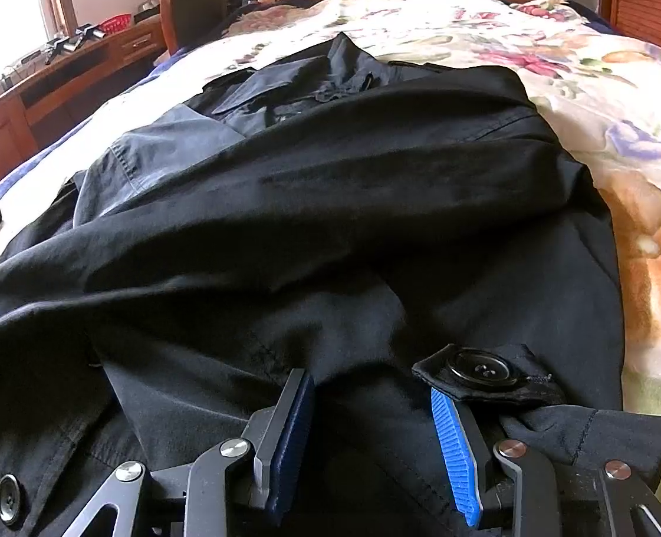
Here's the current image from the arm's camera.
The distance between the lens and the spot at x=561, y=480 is 5.7 cm.
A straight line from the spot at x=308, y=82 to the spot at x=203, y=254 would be 29.6 cm long.
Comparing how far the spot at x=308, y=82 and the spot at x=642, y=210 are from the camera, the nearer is the spot at x=642, y=210.
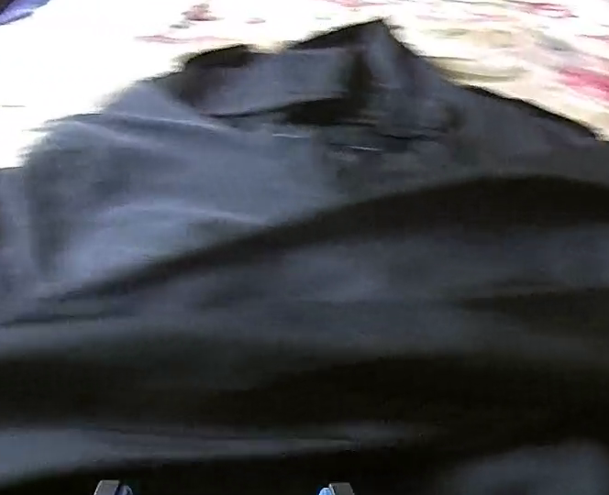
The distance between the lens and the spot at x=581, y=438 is 18.5 cm.
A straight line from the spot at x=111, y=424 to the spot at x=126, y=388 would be 1.2 cm long.
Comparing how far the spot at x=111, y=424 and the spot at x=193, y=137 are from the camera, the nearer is the spot at x=111, y=424.
